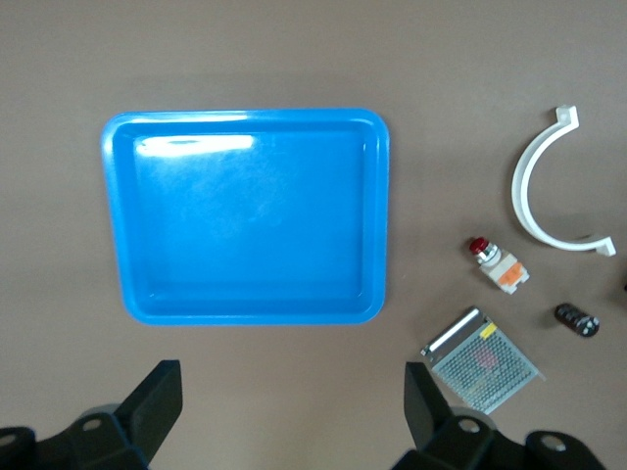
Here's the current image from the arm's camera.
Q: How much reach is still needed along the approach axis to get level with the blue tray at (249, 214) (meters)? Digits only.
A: 0.327
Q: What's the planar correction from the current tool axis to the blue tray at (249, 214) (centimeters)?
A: 7.6 left, 6.5 up
